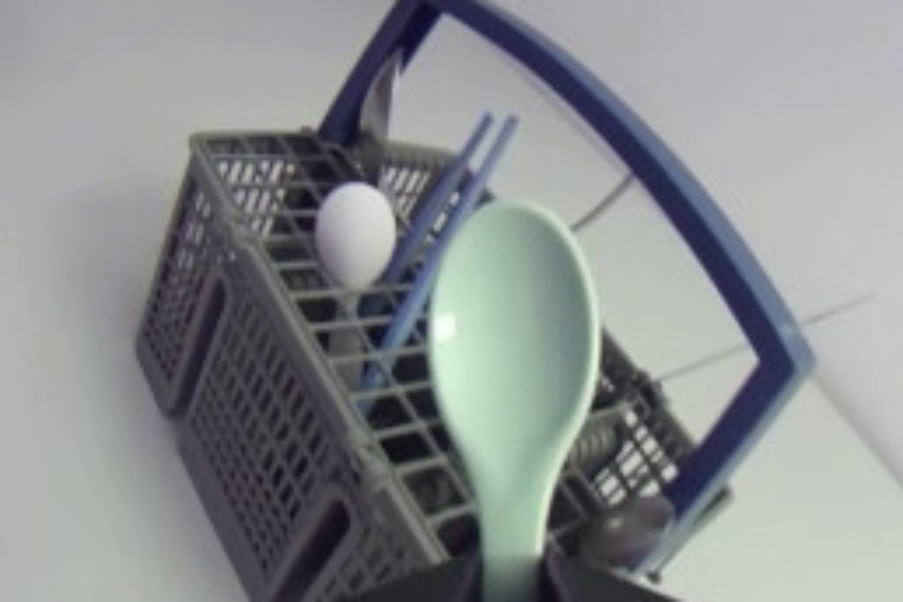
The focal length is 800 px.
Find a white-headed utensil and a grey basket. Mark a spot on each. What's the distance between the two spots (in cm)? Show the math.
White-headed utensil: at (351, 229), depth ≈ 25.4 cm
Grey basket: at (292, 404), depth ≈ 26.2 cm
Difference in the image plane ≈ 6.2 cm
Depth difference = 26.2 − 25.4 = 0.8 cm
Total distance = √(difference in the image plane² + depth difference²) = √(6.2² + 0.8²) = 6.3 cm
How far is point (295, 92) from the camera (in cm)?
60.9
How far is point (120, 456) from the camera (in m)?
0.31
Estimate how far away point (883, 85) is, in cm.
67.5
